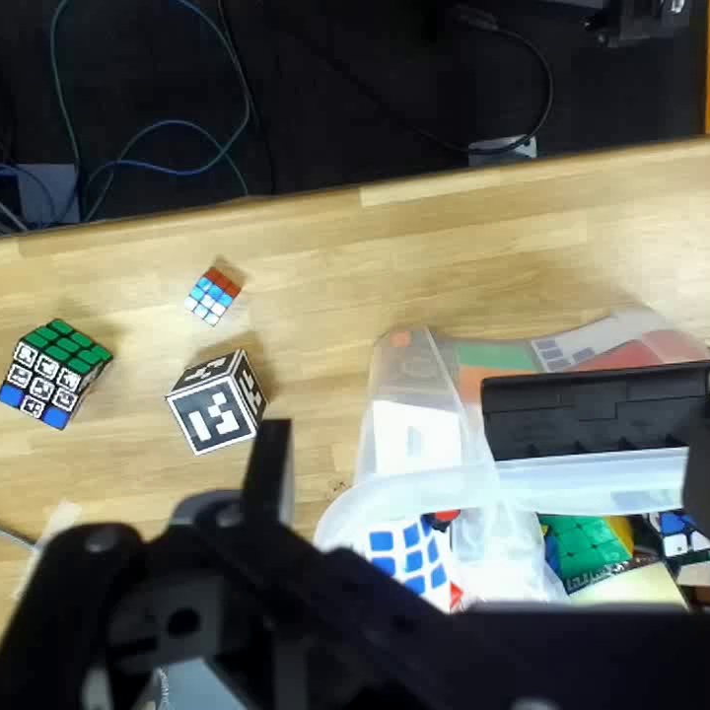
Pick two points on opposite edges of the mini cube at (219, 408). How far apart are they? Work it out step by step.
Real size ≈ 6.8 cm
Edges: (200, 364), (234, 441)
Size in pixels = sqrt((234 - 200)^2 + (441 - 364)^2) = 84 px
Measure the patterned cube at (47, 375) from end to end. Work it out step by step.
Real size ≈ 7.4 cm
Edges: (24, 411), (77, 331)
Size in pixels = sqrt((77 - 24)^2 + (411 - 331)^2) = 96 px
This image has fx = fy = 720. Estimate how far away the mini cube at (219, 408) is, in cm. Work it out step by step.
Distance from the camera = focal length * real size / size in pixels = 720 * 6.8 / 84 = 58.3 cm
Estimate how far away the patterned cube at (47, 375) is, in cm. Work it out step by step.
Distance from the camera = focal length * real size / size in pixels = 720 * 7.4 / 96 = 55.5 cm
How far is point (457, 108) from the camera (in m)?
1.253
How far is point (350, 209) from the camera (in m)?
0.551
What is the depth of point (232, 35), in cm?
122.5
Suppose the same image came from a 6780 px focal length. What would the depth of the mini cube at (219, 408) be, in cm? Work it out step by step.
Distance from the camera = focal length * real size / size in pixels = 6780 * 6.8 / 84 = 548.9 cm
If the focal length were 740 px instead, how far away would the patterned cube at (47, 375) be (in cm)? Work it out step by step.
Distance from the camera = focal length * real size / size in pixels = 740 * 7.4 / 96 = 57.0 cm
